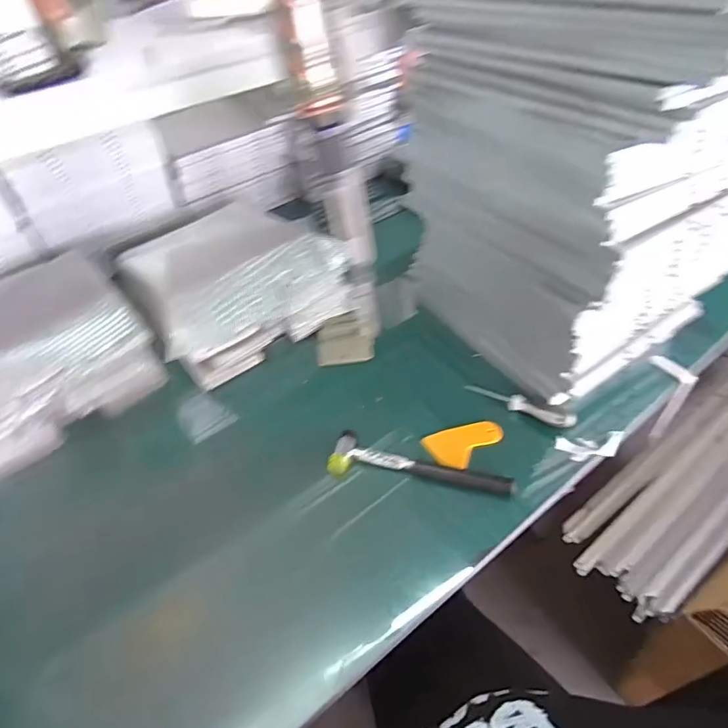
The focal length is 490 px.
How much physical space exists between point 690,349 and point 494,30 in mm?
830

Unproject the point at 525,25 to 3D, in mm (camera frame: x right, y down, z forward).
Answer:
(164, -343, 495)

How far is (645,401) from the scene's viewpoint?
0.806 m

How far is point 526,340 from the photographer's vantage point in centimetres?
68.5

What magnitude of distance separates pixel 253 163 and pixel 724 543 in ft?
3.574

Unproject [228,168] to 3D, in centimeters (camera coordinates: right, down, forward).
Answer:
(-28.4, -41.1, 102.7)

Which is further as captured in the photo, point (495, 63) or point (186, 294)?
point (186, 294)

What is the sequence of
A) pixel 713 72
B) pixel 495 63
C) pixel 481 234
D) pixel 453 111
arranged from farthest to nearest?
1. pixel 481 234
2. pixel 453 111
3. pixel 495 63
4. pixel 713 72

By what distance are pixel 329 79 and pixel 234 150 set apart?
78.9cm

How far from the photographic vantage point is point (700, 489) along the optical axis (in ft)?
2.654

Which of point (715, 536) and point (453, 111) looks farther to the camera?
point (715, 536)

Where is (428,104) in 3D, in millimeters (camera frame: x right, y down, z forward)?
(82, -332, 623)

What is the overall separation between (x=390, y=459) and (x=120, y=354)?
391 mm

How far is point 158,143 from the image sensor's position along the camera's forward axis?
0.956m

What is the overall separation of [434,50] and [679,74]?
278 mm

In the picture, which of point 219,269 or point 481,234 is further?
point 219,269

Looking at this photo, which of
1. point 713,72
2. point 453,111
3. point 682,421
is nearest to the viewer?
point 713,72

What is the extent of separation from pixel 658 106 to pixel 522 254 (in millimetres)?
216

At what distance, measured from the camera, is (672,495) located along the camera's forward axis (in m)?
0.811

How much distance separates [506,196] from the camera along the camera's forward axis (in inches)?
23.29

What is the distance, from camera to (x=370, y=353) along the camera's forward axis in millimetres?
830

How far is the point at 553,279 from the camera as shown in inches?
22.58

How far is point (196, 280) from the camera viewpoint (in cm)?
84.0
